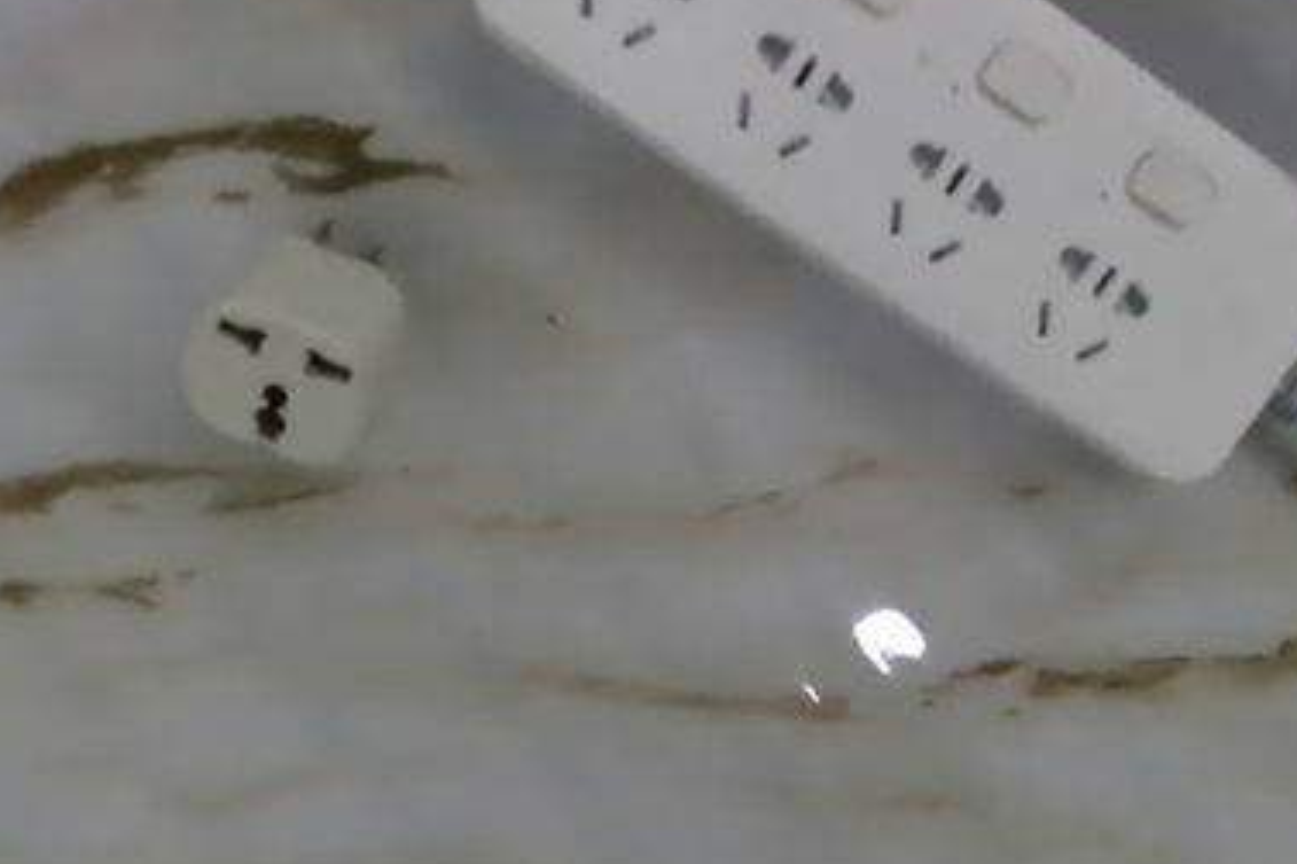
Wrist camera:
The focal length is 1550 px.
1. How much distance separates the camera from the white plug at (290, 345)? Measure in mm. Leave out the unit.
338
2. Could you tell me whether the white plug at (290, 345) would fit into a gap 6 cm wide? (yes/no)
Yes
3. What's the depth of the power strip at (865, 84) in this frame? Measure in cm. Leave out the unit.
34.8
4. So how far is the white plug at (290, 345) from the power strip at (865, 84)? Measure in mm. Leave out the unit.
140
